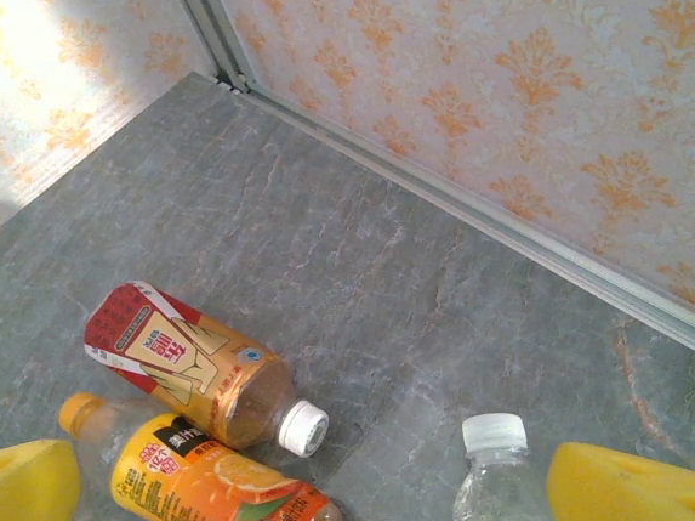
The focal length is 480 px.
Should the camera swing left or right to bring the red-labelled bottle at (180,362) toward the centre of the view?
1: left
2: right
1: left
Which image direction, left or right, takes a centred tool away from the orange-labelled bottle at (210,483)?
1: left
2: right
2: right
Trimming the image upward from its lower edge, which of the red-labelled bottle at (180,362) or the orange-labelled bottle at (210,483) is the last to be trimmed off?
1: the orange-labelled bottle
2: the red-labelled bottle
2: the red-labelled bottle
